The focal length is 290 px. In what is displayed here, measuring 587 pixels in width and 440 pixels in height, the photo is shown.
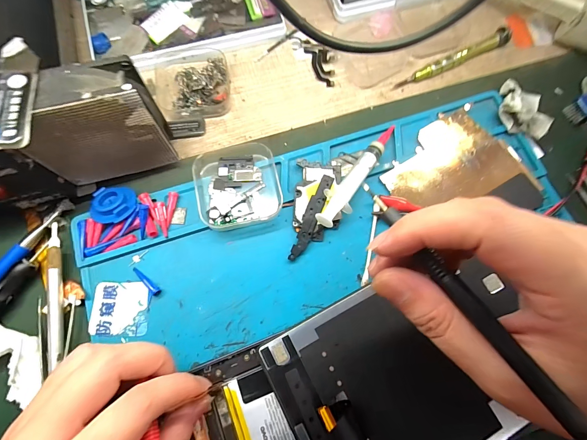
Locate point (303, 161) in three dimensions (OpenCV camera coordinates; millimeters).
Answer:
(8, -47, 239)

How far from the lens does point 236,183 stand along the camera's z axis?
0.766ft

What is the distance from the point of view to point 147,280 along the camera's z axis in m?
0.217

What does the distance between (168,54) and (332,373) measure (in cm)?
29.2

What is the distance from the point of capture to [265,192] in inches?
9.26

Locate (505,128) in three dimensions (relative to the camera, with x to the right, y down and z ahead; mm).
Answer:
(184, -79, 256)

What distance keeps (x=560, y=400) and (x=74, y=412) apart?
0.198 metres

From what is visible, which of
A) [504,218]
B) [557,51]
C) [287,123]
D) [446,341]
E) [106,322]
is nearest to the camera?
[504,218]

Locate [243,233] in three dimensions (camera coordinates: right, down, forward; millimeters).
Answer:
(-39, 11, 229)

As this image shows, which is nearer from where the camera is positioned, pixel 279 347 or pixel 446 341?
pixel 446 341

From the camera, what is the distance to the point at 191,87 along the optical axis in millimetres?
247

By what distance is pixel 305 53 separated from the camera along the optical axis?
0.929 feet

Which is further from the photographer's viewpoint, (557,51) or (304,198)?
(557,51)

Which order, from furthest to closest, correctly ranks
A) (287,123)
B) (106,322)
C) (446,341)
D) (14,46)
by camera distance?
(287,123) → (106,322) → (14,46) → (446,341)

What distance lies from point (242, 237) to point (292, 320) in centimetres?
7.3

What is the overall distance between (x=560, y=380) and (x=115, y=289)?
24.9cm

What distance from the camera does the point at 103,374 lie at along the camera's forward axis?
0.148m

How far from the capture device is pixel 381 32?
291mm

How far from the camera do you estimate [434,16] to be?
0.303m

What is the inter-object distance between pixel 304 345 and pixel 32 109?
20.9 cm

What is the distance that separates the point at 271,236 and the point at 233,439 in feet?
0.448

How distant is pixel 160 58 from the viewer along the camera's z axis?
0.259 meters

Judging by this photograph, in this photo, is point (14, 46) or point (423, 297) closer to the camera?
point (423, 297)
